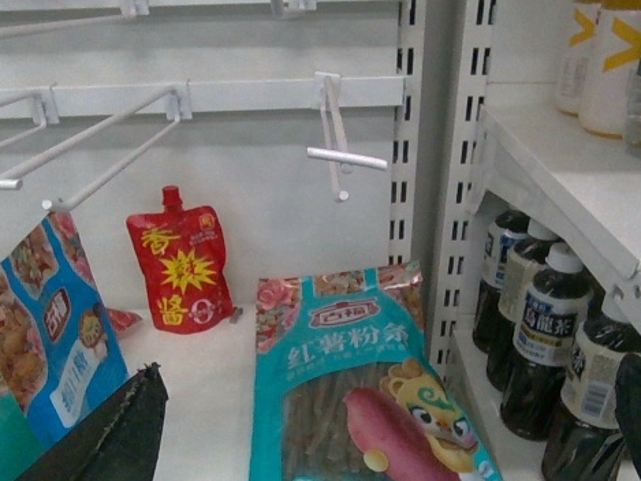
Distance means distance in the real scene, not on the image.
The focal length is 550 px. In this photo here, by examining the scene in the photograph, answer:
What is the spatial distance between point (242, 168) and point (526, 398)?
385mm

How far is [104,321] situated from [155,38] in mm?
279

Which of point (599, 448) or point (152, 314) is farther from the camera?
point (152, 314)

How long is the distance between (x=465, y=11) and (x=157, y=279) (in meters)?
0.430

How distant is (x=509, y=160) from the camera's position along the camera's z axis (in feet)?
1.632

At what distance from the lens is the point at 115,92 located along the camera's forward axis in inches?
21.69

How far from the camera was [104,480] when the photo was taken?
2.98 inches

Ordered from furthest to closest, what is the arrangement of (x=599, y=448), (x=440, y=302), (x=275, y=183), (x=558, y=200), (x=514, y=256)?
(x=440, y=302) > (x=275, y=183) > (x=514, y=256) > (x=599, y=448) > (x=558, y=200)

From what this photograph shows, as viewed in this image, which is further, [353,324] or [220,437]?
[353,324]

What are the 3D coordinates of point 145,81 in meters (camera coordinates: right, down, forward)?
(-0.175, -0.159, 0.563)

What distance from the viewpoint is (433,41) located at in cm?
59.3

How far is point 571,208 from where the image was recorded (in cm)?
36.2

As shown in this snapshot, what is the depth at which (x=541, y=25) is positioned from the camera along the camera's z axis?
22.00 inches

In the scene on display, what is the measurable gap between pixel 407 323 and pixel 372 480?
20.0 centimetres

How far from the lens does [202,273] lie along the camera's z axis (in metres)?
0.627

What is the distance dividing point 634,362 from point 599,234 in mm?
256

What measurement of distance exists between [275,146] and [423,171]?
0.178 m

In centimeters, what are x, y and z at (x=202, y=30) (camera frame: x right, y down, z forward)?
(-11.4, -20.4, 54.7)

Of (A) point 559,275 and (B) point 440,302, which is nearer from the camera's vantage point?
(A) point 559,275

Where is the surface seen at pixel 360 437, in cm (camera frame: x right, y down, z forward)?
(3.2, 15.8, 43.2)

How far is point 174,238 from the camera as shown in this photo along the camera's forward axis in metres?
0.600

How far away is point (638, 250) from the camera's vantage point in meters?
0.291

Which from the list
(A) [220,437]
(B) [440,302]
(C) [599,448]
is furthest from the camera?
(B) [440,302]
